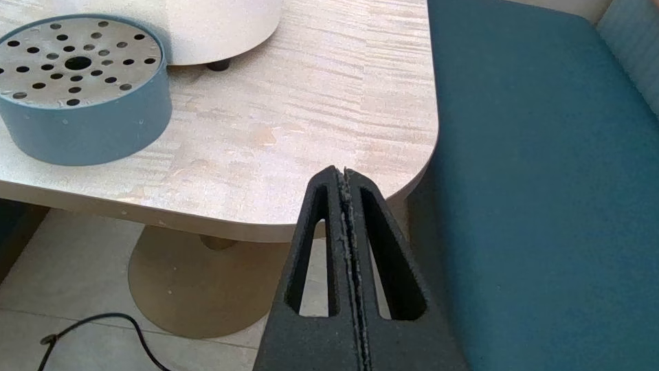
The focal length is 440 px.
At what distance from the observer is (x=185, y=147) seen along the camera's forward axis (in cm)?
31.8

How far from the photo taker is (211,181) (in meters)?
0.298

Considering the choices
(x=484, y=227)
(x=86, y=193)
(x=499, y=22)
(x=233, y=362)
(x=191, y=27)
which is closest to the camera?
(x=86, y=193)

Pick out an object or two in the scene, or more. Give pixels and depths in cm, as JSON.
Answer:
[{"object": "seat", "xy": [545, 193], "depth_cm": 73.7}]

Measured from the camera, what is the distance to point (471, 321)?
0.575 metres

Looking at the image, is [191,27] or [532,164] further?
[532,164]

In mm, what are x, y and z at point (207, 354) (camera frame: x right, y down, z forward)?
(-252, 347, 883)

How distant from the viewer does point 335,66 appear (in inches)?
16.10

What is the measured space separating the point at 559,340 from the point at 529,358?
0.052m

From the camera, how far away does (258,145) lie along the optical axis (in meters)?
0.327

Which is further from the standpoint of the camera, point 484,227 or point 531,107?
point 531,107

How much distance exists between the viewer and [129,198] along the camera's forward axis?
279 mm

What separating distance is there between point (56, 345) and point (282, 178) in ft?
2.727

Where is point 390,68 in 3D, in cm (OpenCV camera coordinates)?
(5.4, -10.7, 41.4)

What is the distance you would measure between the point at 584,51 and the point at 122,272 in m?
1.176

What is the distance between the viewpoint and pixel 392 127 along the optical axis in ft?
1.169

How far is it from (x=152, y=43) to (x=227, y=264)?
76.8cm

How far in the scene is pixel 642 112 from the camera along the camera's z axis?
93.6 cm
